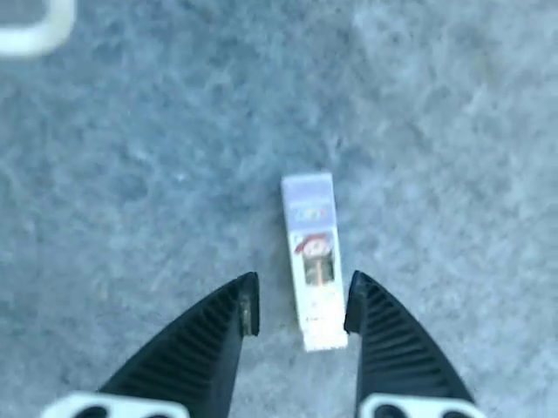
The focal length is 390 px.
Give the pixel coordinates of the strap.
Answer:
(36,27)

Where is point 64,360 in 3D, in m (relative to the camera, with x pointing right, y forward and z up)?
(-0.097, 0.170, -0.065)

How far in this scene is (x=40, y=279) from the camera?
0.532 feet

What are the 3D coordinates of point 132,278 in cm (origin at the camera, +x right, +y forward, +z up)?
(-6.5, 16.4, -2.9)

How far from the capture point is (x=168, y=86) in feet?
0.490

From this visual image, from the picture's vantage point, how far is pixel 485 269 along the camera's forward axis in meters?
0.171

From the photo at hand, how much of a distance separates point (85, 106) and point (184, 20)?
0.050m

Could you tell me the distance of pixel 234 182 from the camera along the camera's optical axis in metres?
0.158

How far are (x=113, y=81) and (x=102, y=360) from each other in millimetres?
117

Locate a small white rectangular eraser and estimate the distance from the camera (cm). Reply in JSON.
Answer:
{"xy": [312, 249], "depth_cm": 15.6}

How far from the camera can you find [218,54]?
0.148 m

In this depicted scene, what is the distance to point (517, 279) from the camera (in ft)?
0.566

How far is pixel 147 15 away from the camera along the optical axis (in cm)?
14.4

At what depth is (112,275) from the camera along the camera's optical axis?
6.43 inches

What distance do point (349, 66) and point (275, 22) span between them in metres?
0.032
